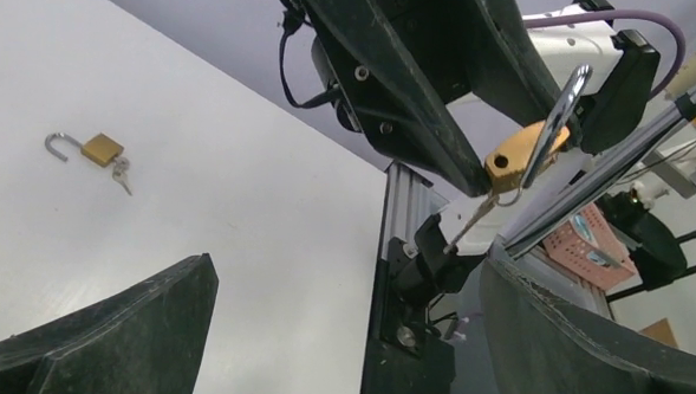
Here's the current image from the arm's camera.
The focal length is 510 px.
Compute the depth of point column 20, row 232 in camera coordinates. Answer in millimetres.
It's 492 mm away.

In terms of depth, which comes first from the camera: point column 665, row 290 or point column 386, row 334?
Point column 386, row 334 is the nearer one.

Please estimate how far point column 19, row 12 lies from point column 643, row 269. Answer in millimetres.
approx 1907 mm

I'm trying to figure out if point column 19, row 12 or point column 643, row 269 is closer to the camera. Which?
Point column 19, row 12 is the nearer one.

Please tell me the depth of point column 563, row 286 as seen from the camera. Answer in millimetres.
About 1047 mm.

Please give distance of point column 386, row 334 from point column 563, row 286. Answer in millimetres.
Around 548 mm.

